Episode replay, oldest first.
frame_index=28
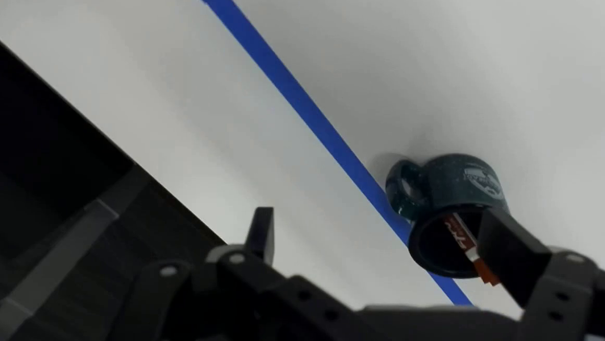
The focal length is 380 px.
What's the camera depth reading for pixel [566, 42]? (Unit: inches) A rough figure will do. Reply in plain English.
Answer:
The camera is separated from pixel [566, 42] by 13 inches.
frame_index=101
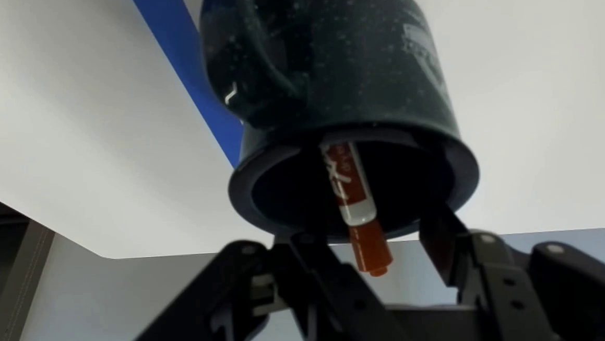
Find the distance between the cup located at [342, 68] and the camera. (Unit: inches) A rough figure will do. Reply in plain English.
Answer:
Along the camera's viewing axis, the cup located at [342, 68] is 5 inches out.
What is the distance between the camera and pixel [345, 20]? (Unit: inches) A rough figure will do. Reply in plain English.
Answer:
In this image, the depth of pixel [345, 20] is roughly 6 inches.
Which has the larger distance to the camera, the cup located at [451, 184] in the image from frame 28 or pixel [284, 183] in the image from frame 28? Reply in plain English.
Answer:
Seen from the camera, of the cup located at [451, 184] in the image from frame 28 and pixel [284, 183] in the image from frame 28 the further one is pixel [284, 183] in the image from frame 28.
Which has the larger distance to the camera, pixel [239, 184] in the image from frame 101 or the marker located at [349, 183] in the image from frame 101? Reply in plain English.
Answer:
Ranking pixel [239, 184] in the image from frame 101 and the marker located at [349, 183] in the image from frame 101 by depth, the farther comes out as the marker located at [349, 183] in the image from frame 101.
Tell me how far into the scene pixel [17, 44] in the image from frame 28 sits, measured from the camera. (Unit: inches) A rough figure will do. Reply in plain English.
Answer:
Pixel [17, 44] in the image from frame 28 has a depth from the camera of 18 inches.
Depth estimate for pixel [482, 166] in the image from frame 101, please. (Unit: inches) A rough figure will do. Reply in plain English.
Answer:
Pixel [482, 166] in the image from frame 101 has a depth from the camera of 12 inches.
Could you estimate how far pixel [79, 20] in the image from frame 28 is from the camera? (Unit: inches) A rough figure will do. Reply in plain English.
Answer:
The distance from the camera to pixel [79, 20] in the image from frame 28 is 16 inches.
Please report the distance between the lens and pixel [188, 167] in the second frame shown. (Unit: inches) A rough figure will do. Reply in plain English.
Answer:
Along the camera's viewing axis, pixel [188, 167] in the second frame shown is 12 inches out.
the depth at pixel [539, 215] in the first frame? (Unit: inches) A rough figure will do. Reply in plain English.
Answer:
Pixel [539, 215] in the first frame appears at a camera distance of 17 inches.
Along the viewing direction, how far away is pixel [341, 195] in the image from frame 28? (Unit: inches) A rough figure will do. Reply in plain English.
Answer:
Pixel [341, 195] in the image from frame 28 appears at a camera distance of 19 inches.
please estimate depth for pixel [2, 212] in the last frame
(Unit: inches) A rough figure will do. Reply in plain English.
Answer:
The depth at pixel [2, 212] in the last frame is 78 inches.
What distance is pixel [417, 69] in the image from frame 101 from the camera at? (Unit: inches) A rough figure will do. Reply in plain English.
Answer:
The distance from the camera to pixel [417, 69] in the image from frame 101 is 6 inches.
